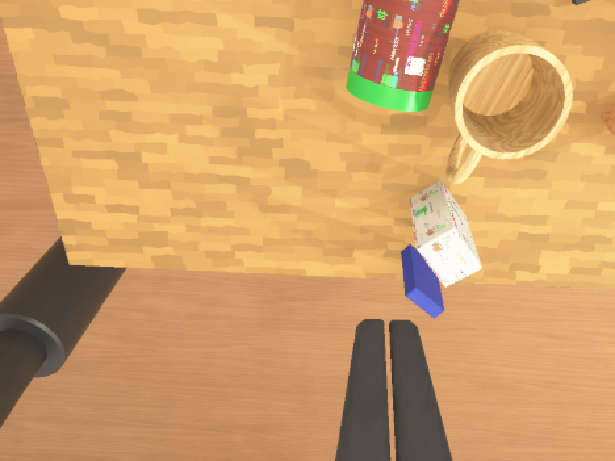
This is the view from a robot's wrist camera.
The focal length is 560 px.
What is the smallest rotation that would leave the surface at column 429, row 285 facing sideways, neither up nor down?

Roughly 0 deg

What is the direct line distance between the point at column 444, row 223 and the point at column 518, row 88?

Roughly 12.6 centimetres

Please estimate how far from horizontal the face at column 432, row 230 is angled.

Roughly 89 deg

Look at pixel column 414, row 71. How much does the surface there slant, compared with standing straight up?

Roughly 69 deg

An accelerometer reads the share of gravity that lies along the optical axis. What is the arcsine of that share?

Roughly 59 deg

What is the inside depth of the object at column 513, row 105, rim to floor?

Roughly 7.0 centimetres

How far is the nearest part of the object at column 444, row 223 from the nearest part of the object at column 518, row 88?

Roughly 1.8 centimetres

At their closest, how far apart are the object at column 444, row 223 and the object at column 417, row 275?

Roughly 2.3 centimetres

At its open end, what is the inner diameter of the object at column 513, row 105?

Roughly 7.0 centimetres

